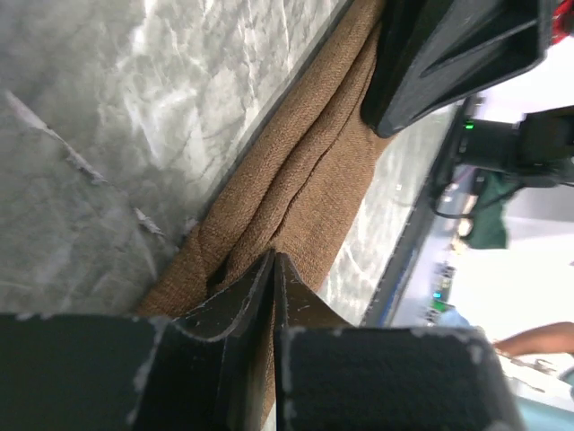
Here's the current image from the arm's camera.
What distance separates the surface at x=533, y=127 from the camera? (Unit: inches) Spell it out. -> Sixteen inches
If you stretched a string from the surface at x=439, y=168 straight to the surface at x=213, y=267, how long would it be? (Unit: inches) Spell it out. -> Fifteen inches
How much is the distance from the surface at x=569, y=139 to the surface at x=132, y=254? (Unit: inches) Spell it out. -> Eighteen inches
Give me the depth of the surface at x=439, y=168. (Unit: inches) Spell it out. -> Seventeen inches
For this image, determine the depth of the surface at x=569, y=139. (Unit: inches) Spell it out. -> Fifteen inches
